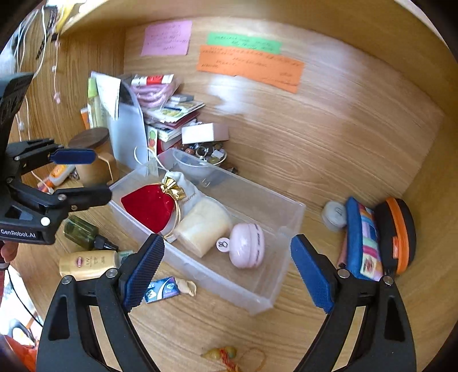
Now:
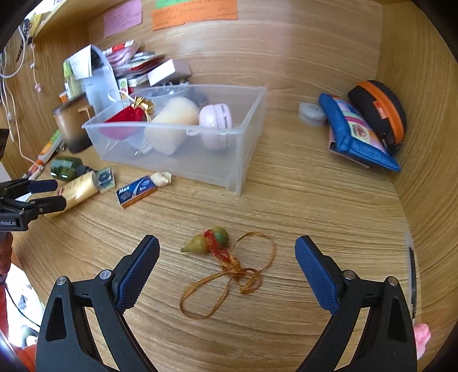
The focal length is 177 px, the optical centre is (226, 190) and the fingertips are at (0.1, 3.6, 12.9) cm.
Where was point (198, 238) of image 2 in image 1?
[214, 352]
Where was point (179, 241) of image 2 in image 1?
[198, 345]
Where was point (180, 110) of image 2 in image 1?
[216, 222]
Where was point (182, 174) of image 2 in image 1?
[206, 286]
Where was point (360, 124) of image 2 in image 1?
[372, 257]
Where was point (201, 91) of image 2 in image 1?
[237, 183]
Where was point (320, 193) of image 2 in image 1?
[316, 317]
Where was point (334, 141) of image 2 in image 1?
[344, 263]
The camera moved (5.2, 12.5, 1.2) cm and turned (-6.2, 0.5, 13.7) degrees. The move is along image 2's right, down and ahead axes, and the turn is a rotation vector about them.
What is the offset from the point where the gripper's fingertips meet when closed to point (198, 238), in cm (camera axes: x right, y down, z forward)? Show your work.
Match in image 1: (214, 352)
Lens distortion: too large to triangulate
Depth ≈ 14.2 cm
Right of the camera ≈ -2.3 cm
Down from the camera ≈ 4.0 cm
Offset = (right, down, depth) − fingertips = (-2.3, 4.0, 14.2) − (0.1, 3.6, 12.9) = (-2.4, 0.4, 1.3) cm
Would the fingertips close on that exact spot? maybe
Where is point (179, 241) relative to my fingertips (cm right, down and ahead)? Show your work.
Match in image 1: (198, 345)
Lens distortion: too large to triangulate
Depth ≈ 15.5 cm
Right of the camera ≈ -4.3 cm
Down from the camera ≈ 4.7 cm
Offset = (right, down, depth) − fingertips = (-4.3, 4.7, 15.5) − (0.1, 3.6, 12.9) = (-4.4, 1.1, 2.6) cm
Would the fingertips close on that exact spot? no
